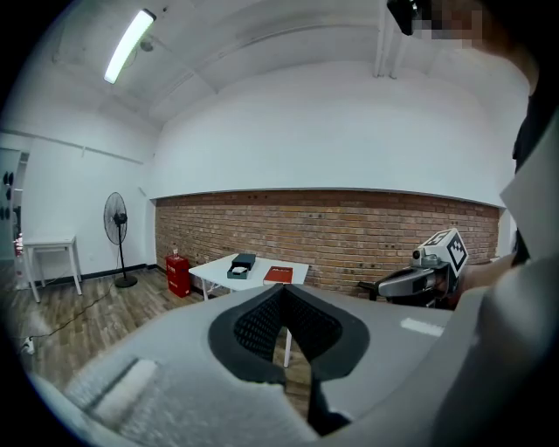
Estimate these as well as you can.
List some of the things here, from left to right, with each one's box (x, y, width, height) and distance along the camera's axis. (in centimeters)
- small white table: [190, 254, 119, 114], 85.5 cm
- dark box: [231, 254, 25, 17], 98.3 cm
- red book: [263, 266, 30, 19], 84.8 cm

